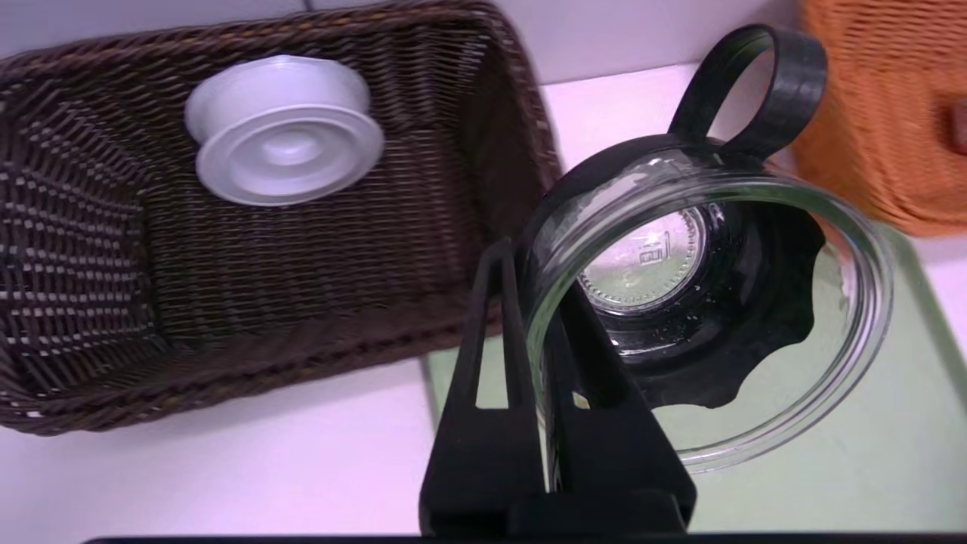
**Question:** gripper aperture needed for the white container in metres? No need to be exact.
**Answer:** 0.09

